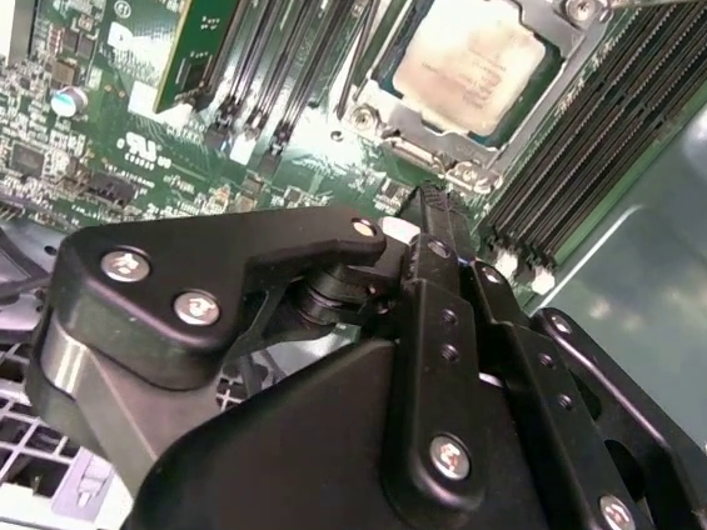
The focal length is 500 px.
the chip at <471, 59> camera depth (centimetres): 17.0
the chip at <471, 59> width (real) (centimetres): 4.3
